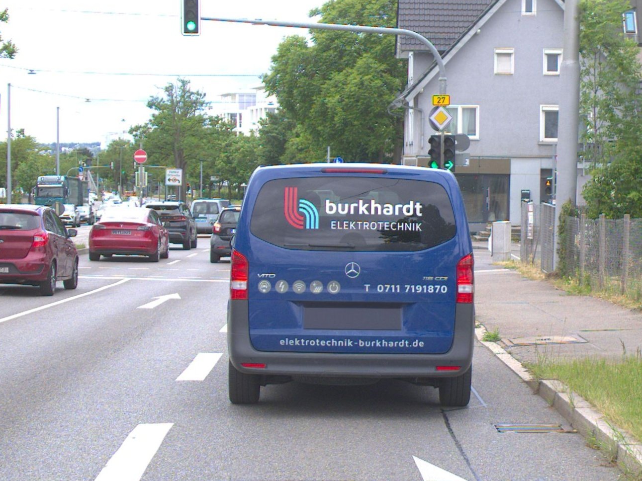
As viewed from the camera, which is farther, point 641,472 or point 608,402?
point 608,402

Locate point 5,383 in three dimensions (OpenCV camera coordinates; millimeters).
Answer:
(-2685, 1213, 14562)

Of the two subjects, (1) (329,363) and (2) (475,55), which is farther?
(2) (475,55)

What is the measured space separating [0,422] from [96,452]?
1.68m

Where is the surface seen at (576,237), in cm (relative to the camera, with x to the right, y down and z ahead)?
(486, -6, 3240)

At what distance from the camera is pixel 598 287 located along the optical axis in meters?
28.6

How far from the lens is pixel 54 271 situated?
90.7 ft

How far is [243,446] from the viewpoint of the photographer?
11.2 m

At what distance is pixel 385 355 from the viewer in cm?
1197

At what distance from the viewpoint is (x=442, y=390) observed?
12.8m

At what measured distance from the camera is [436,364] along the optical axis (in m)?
12.0

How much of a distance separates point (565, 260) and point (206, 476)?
26.6m

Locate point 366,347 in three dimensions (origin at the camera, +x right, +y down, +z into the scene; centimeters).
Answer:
(32, 74, 1194)

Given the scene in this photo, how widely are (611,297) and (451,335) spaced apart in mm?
14877

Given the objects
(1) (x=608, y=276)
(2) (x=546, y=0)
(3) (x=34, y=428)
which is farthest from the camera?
(2) (x=546, y=0)

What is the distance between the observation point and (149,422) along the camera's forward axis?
12.2 m

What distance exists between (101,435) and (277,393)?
172cm

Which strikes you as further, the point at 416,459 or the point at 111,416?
the point at 111,416

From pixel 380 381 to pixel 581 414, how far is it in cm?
154

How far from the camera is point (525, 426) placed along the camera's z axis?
40.2 ft

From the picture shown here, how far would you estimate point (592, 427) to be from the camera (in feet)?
38.5

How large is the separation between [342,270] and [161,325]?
9842 mm

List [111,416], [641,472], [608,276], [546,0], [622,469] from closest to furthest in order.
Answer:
[641,472] → [622,469] → [111,416] → [608,276] → [546,0]
